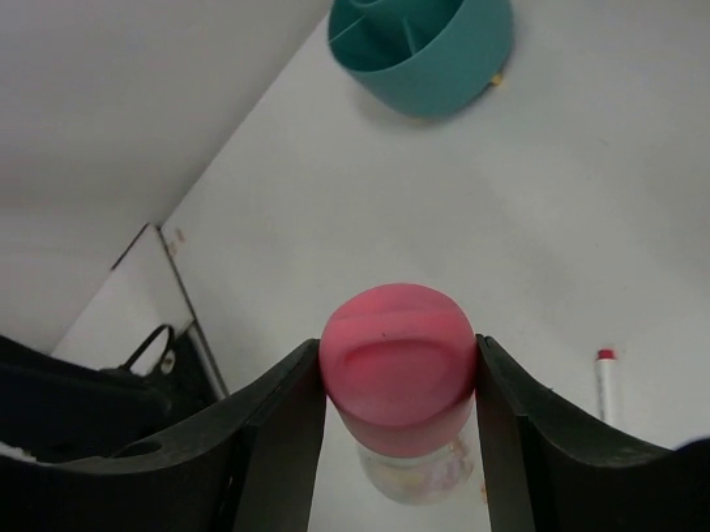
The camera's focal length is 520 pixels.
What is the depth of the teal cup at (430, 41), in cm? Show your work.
Actual size ≈ 15.6 cm
Edges: (329, 41), (512, 41)
Size in pixels = 512 - 329 = 183 px
Distance = focal length × actual size / size in pixels = 520 × 15.6 / 183 = 44.3 cm
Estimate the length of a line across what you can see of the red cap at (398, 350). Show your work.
Actual size ≈ 4.7 cm
Edges: (398, 284), (398, 455)
Size in pixels = 455 - 284 = 171 px
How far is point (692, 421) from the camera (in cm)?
31.7
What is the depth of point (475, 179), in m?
0.446
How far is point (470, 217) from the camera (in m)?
0.440
